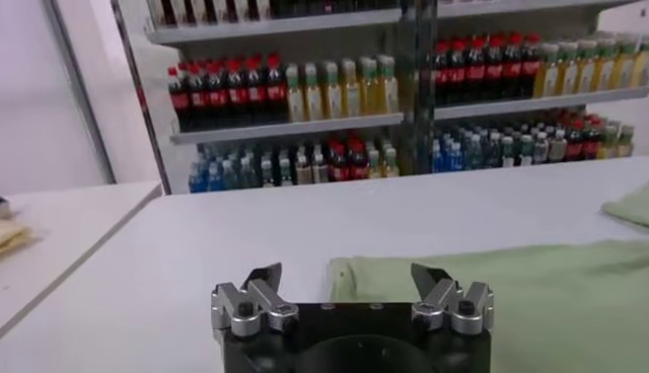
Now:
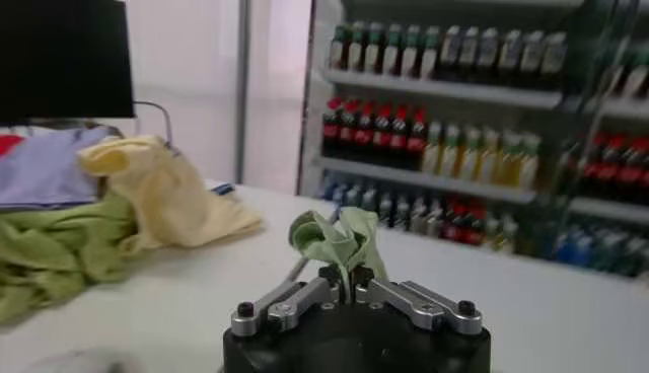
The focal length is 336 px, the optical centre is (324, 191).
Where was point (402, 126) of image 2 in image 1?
[256, 76]
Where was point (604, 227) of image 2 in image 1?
[468, 130]
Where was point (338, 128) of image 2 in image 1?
[188, 95]
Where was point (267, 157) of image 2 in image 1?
[137, 149]
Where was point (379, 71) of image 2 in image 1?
[213, 19]
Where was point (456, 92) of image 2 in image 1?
[300, 26]
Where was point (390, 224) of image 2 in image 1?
[277, 184]
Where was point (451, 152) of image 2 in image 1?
[315, 92]
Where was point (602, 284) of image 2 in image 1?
[438, 183]
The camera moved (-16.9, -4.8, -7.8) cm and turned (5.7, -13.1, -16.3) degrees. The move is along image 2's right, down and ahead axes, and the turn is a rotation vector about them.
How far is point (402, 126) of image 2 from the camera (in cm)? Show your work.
Same point in image 1: (256, 76)
Lens distortion: small
Corrected for the turn = (256, 76) rotated by (-5.7, 13.1, 16.3) degrees = (362, 110)
Parallax in x = 362 - 402 = -40 px
Pixels from centre = 362 - 324 = 38 px
Depth = (focal length · move right - pixels from centre · move ahead) / parallax = (336 · (-16.9) - 38 · (-7.8)) / (-40) = (-5678.4 - (-296.4)) / (-40) = -5382 / (-40) = 134.6 cm
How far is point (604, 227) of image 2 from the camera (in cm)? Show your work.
Same point in image 1: (468, 130)
Lens distortion: small
Corrected for the turn = (468, 130) rotated by (-5.7, 13.1, 16.3) degrees = (577, 218)
Parallax in x = 577 - 604 = -27 px
Pixels from centre = 577 - 324 = 253 px
Depth = (focal length · move right - pixels from centre · move ahead) / parallax = (336 · (-16.9) - 253 · (-7.8)) / (-27) = (-5678.4 - (-1973.4)) / (-27) = -3705 / (-27) = 137.2 cm
